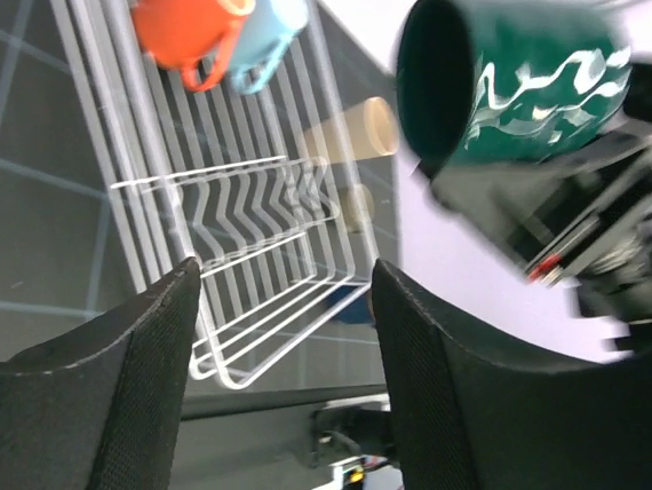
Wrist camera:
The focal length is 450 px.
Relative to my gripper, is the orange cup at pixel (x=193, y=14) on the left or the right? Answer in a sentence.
For alignment with the orange cup at pixel (x=193, y=14), the direction of travel is left.
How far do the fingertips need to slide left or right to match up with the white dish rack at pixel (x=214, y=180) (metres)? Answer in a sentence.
Relative to the jaws, the side-to-side position of the white dish rack at pixel (x=214, y=180) is 0.091 metres left.
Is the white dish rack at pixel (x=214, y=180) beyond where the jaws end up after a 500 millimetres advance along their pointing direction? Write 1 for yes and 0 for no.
0
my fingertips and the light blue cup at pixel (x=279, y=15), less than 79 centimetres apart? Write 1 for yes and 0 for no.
1
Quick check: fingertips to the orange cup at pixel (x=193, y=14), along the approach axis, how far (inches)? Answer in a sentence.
Along the gripper's pointing direction, the orange cup at pixel (x=193, y=14) lies ahead of the fingertips by 13.4 inches.
